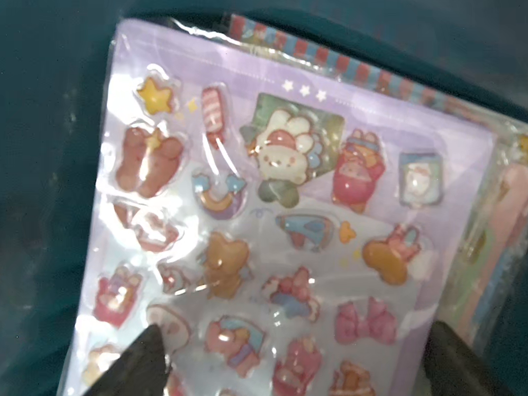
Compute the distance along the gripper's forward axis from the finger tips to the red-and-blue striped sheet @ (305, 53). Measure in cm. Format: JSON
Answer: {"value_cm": 3.0}
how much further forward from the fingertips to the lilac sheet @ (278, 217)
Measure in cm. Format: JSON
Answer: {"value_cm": 0.9}
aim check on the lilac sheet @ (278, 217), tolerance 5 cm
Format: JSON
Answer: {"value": true}
